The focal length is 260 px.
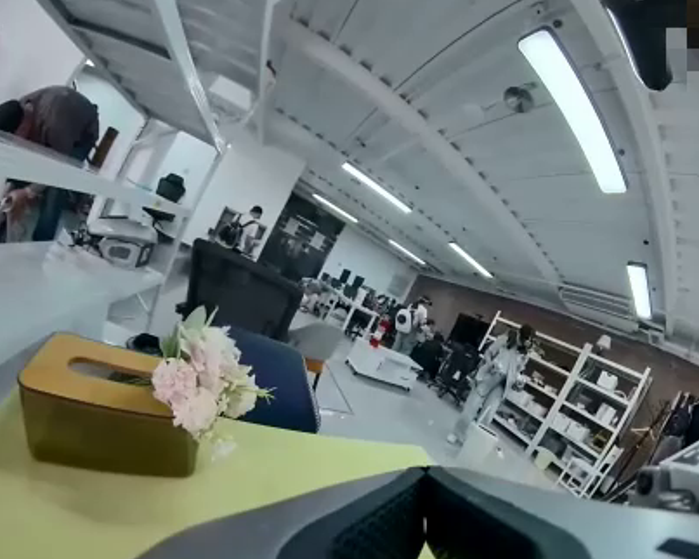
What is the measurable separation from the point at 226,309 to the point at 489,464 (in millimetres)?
2946

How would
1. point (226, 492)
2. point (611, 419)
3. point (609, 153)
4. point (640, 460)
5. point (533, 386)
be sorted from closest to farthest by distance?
point (226, 492)
point (609, 153)
point (640, 460)
point (611, 419)
point (533, 386)

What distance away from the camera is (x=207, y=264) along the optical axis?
103.6cm

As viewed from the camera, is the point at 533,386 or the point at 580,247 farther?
the point at 533,386

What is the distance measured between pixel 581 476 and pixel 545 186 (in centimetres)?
379.6

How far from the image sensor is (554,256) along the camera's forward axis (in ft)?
10.779

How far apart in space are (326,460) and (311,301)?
476.8 centimetres

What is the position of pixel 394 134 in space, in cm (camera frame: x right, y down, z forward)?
(48.8, -184.0, 320.6)

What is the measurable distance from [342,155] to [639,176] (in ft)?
13.568

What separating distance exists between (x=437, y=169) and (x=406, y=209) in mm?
931

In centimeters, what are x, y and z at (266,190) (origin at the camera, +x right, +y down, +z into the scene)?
(-158.7, -169.6, 510.6)

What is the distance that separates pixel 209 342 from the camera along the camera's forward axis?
0.277 meters

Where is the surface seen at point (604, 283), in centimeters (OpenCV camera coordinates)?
(377.1, -14.4, 282.8)

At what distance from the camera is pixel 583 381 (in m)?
2.737

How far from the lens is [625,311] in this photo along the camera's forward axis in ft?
8.540

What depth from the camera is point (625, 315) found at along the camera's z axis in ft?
8.510

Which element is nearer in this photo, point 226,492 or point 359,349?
point 226,492

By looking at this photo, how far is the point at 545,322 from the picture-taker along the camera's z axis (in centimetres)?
381.8

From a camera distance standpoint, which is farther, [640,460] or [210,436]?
[640,460]

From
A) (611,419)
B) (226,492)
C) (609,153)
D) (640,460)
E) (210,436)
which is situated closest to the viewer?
(210,436)

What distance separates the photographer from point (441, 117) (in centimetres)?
244.0

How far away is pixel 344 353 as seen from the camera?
13.787 feet

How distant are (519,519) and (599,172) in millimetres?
2181
